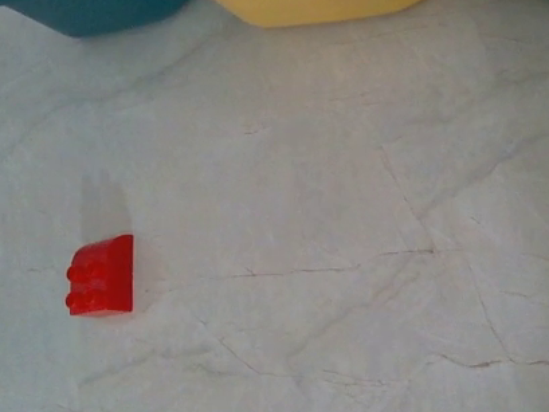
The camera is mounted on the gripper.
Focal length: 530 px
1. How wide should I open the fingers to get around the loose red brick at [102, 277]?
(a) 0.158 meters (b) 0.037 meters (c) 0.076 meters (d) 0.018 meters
b
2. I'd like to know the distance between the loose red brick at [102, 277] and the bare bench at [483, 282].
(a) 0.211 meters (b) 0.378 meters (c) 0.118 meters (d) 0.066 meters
a
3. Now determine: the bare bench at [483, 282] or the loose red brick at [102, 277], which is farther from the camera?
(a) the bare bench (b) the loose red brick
b
